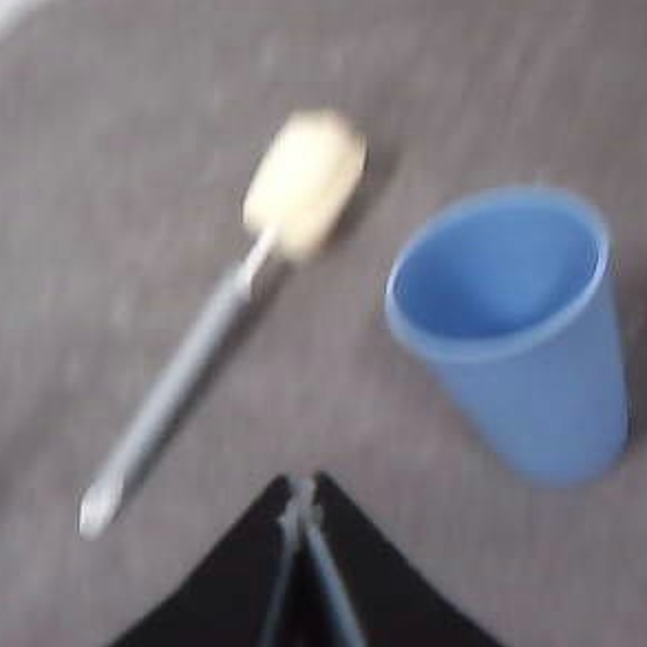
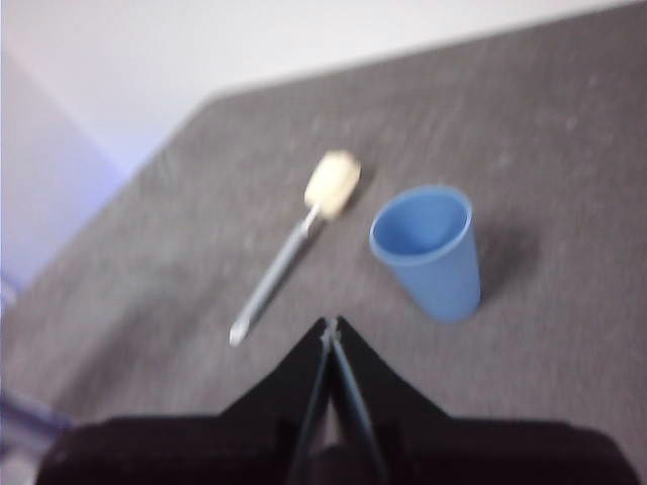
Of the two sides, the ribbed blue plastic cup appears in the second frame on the right.
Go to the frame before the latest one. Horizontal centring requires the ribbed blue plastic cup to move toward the left.
